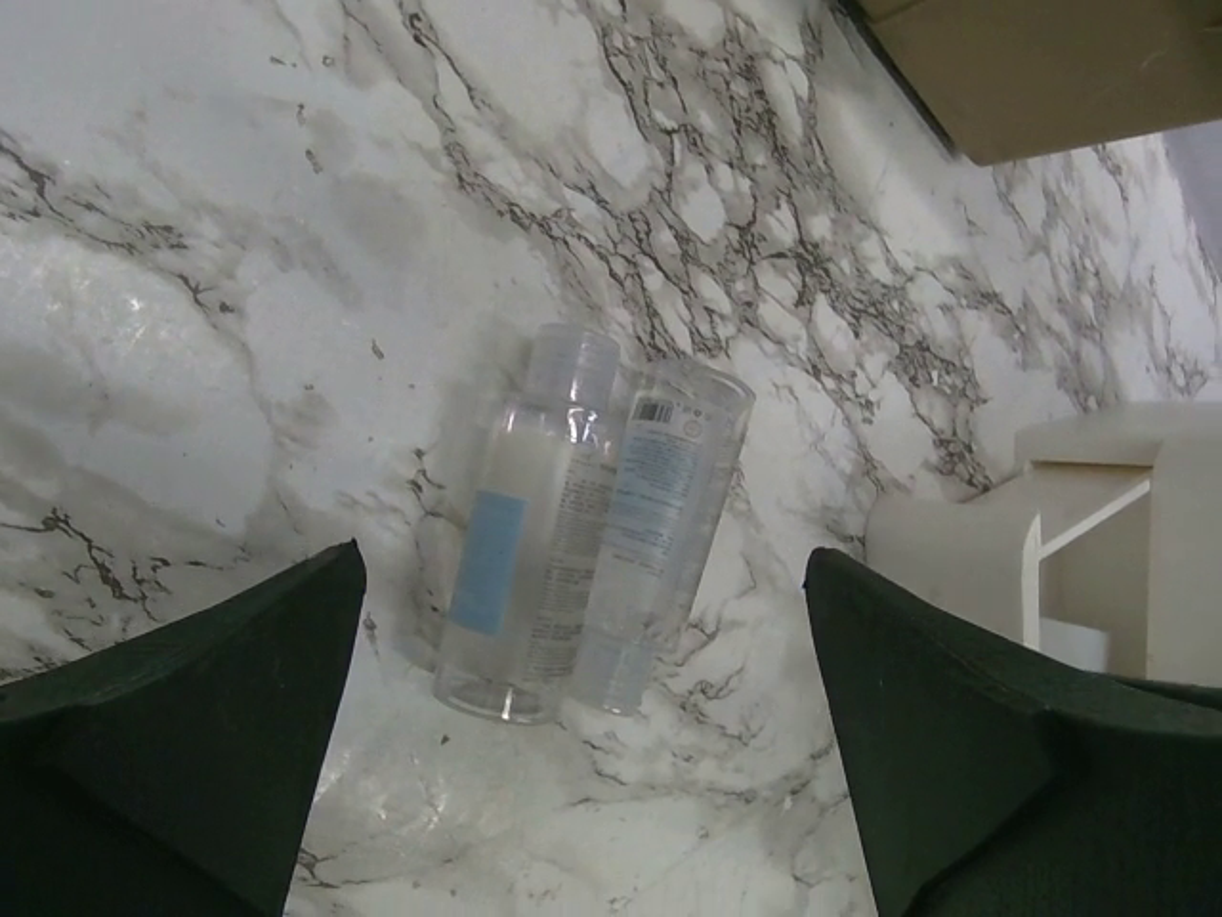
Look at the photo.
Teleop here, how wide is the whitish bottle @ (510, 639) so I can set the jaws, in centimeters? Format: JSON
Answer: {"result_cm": 3.8}
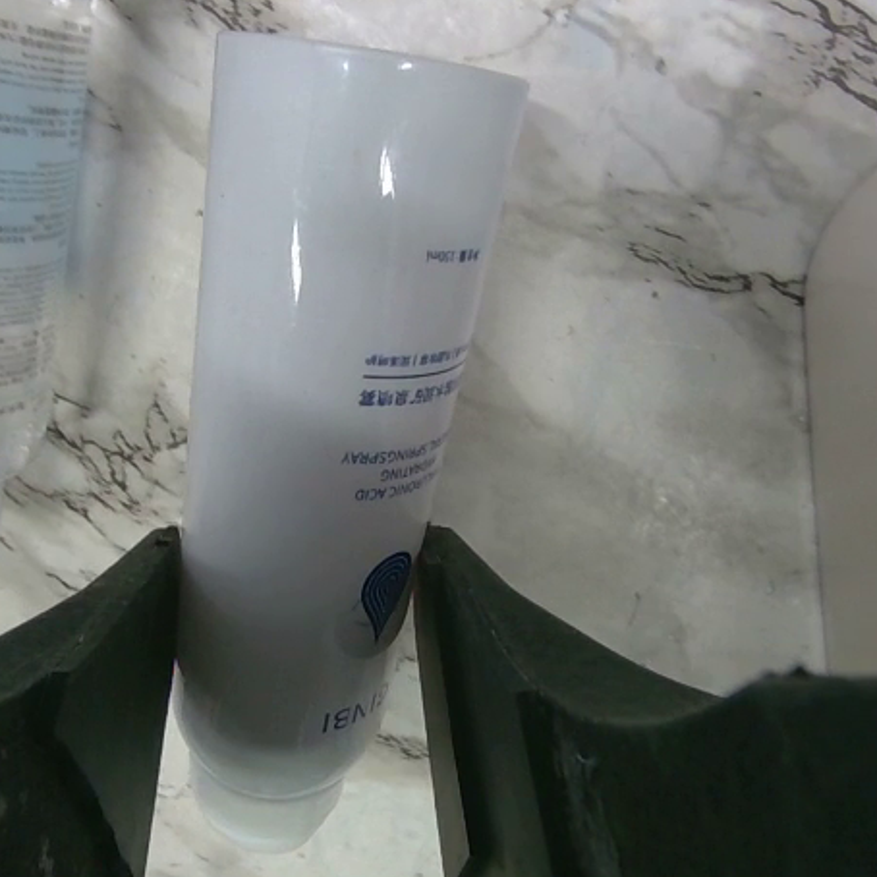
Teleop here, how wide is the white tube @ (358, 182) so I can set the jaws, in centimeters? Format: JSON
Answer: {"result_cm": 3.9}
